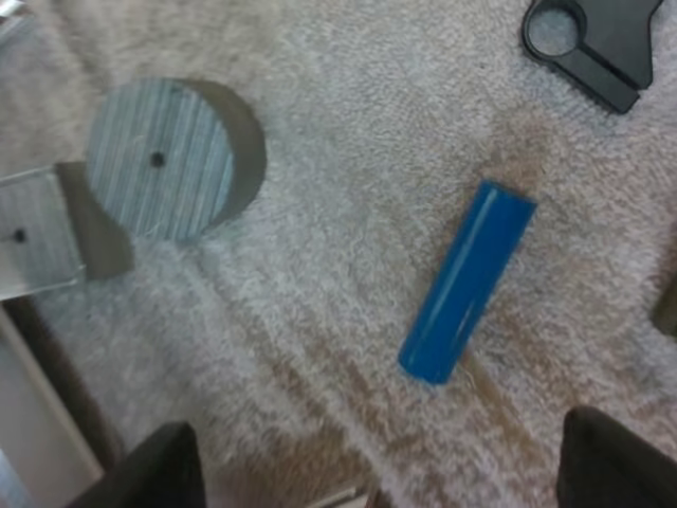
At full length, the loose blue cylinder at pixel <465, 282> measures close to 6.5 cm.
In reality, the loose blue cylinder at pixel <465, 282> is 1.7 cm wide.
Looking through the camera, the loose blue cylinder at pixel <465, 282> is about 19.7 cm away.
